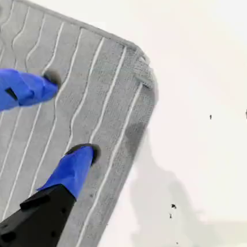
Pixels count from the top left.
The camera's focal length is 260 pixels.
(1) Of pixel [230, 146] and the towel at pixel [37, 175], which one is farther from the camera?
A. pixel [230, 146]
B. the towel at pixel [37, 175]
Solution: B. the towel at pixel [37, 175]
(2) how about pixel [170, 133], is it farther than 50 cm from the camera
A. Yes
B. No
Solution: B. No
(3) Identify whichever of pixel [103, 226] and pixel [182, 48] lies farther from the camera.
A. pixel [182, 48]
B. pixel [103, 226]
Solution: B. pixel [103, 226]
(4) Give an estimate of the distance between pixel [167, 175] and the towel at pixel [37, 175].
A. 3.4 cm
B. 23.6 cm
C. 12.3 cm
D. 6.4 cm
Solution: C. 12.3 cm
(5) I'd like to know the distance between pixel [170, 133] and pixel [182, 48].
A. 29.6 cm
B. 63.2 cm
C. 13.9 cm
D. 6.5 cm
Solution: D. 6.5 cm
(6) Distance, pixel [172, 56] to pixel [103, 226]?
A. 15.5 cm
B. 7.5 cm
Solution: A. 15.5 cm
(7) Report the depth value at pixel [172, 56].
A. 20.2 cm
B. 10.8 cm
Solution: A. 20.2 cm
